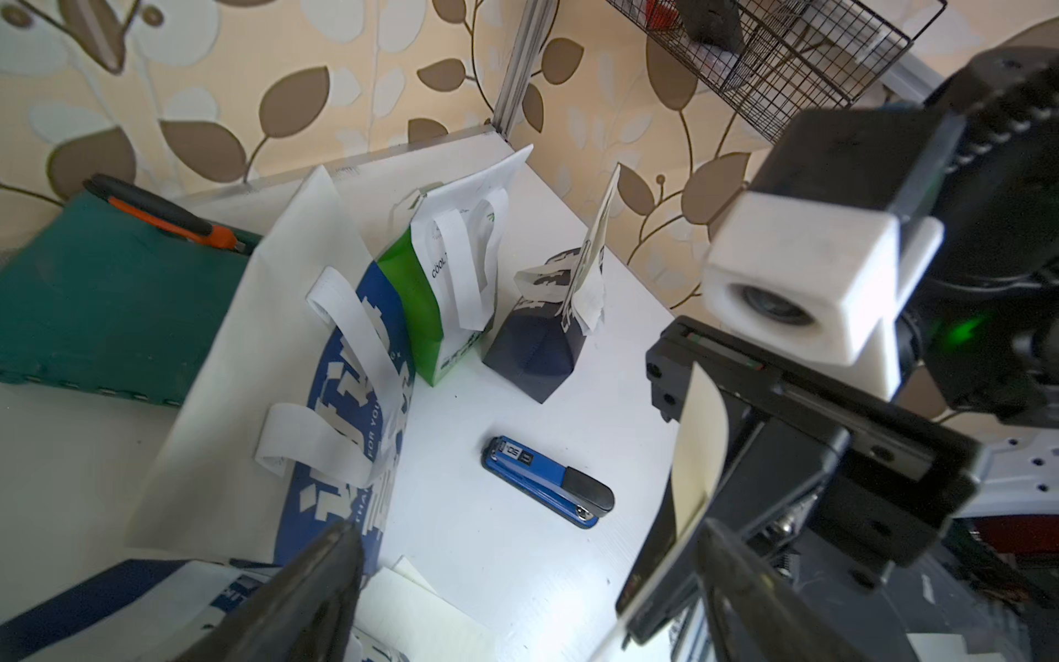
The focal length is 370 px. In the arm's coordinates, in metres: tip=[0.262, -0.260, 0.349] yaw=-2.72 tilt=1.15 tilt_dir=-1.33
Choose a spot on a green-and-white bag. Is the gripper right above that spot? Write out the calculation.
Green-and-white bag: at (436, 298)
Going straight down, the gripper lands at: (396, 603)
Gap right in the image: about -0.024 m (as if seen from straight overhead; perspective puts the point's pixel right of the landing spot)
Gap up in the image: about 0.203 m
Image right, in the arm's axes = (cos(yaw), sin(yaw)) = (cos(-2.72), sin(-2.72)) = (-0.912, -0.409)
Image up, in the arm's axes = (-sin(yaw), cos(yaw)) = (0.409, -0.912)
Move = gap right * image right + gap up * image up = -0.024 * (-0.912, -0.409) + 0.203 * (0.409, -0.912) = (0.105, -0.175) m
New position = tip + move = (0.262, -0.260) + (0.105, -0.175) = (0.367, -0.435) m
Length of the move = sqrt(0.105^2 + (-0.175)^2) = 0.204 m
Lined up (within 0.02 m)? 0.204 >= 0.02, so no
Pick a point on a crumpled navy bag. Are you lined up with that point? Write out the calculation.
Crumpled navy bag: at (539, 354)
Going straight down, the gripper lands at: (396, 603)
Gap right in the image: about 0.107 m
Gap up in the image: about 0.224 m
Image right, in the arm's axes = (cos(yaw), sin(yaw)) = (cos(-2.72), sin(-2.72)) = (-0.912, -0.409)
Image up, in the arm's axes = (-sin(yaw), cos(yaw)) = (0.409, -0.912)
Move = gap right * image right + gap up * image up = 0.107 * (-0.912, -0.409) + 0.224 * (0.409, -0.912) = (-0.006, -0.248) m
New position = tip + move = (0.262, -0.260) + (-0.006, -0.248) = (0.256, -0.508) m
Length of the move = sqrt((-0.006)^2 + (-0.248)^2) = 0.248 m
Lined up (within 0.02 m)? 0.248 >= 0.02, so no
